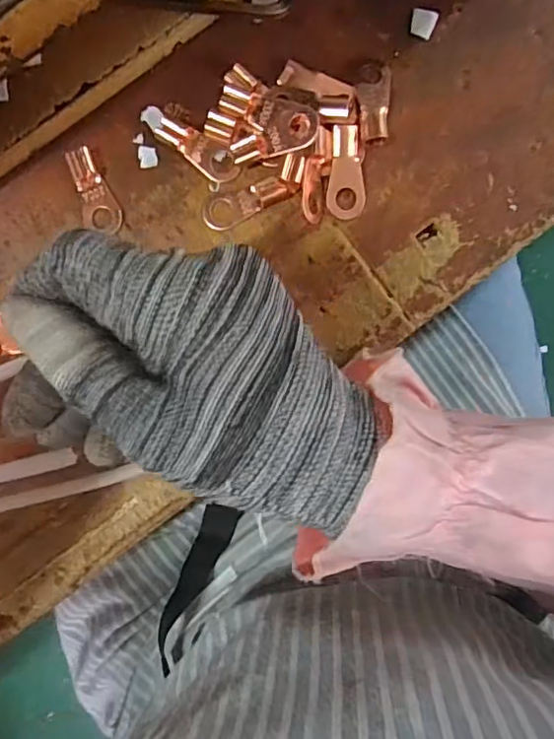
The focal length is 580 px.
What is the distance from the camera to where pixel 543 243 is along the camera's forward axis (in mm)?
946

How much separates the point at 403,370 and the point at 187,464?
0.09 metres

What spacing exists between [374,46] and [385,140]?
45 millimetres

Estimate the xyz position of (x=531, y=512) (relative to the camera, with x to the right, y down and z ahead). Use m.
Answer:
(0.081, 0.045, 0.182)

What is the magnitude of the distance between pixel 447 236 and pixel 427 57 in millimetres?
84

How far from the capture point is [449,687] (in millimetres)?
200

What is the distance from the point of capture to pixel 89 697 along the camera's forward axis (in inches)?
16.48

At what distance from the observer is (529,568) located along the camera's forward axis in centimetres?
18.0

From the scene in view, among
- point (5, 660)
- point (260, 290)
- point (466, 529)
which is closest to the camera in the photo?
point (260, 290)

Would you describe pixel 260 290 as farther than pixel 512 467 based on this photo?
No

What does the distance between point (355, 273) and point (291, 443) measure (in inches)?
5.43

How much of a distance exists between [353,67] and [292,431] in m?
0.20

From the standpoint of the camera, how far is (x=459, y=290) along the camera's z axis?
0.897ft

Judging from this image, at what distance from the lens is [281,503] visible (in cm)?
16.6

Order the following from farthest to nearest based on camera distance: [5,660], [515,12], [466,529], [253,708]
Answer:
1. [5,660]
2. [515,12]
3. [253,708]
4. [466,529]

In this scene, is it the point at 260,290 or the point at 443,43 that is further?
the point at 443,43

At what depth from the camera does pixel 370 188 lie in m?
0.27

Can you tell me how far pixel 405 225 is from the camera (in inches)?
10.76

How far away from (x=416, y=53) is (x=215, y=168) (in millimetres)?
108

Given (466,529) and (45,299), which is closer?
(45,299)

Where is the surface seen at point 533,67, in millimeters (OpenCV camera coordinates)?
(120, -142, 270)

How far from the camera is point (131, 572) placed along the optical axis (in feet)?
1.28

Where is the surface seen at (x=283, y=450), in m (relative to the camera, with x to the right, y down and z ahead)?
(0.002, 0.022, 0.158)
